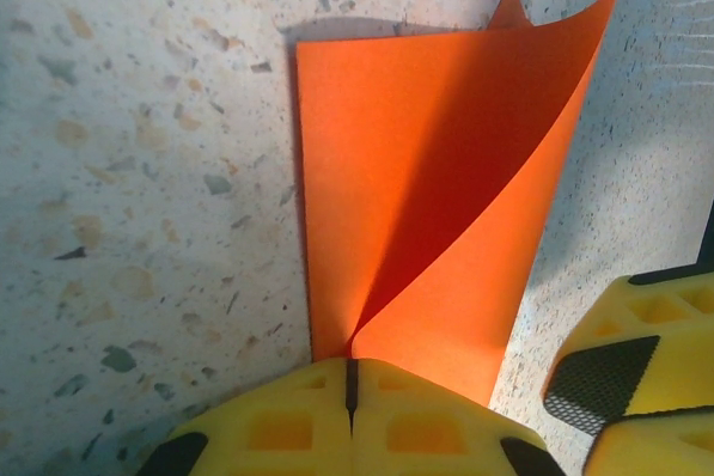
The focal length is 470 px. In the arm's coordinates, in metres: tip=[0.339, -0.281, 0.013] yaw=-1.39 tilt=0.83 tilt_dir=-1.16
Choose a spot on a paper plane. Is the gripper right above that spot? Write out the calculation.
Paper plane: at (419, 201)
Going straight down, the gripper lands at: (340, 375)
Error right in the picture: about 0.018 m
Error up in the picture: about 0.035 m
Picture right, in the arm's axes = (cos(yaw), sin(yaw)) = (cos(-1.39), sin(-1.39)) = (0.180, -0.984)
Picture up, in the arm's axes = (-sin(yaw), cos(yaw)) = (0.984, 0.180)
Move = error right * picture right + error up * picture up = 0.018 * (0.180, -0.984) + 0.035 * (0.984, 0.180) = (0.038, -0.011) m
Goal = tip + move = (0.339, -0.281) + (0.038, -0.011) = (0.377, -0.292) m
Distance to move = sqrt(0.038^2 + (-0.011)^2) = 0.040 m
Lined up (within 0.02 m)? 0.040 >= 0.02, so no
